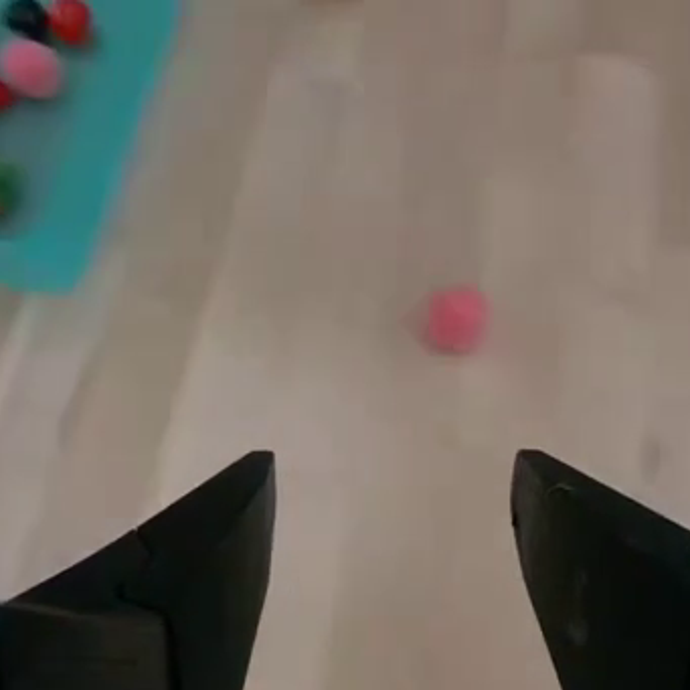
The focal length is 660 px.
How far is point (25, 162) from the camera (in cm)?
36.8
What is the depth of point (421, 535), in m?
0.31
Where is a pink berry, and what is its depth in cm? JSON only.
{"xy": [456, 312], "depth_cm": 32.3}
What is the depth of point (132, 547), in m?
0.07
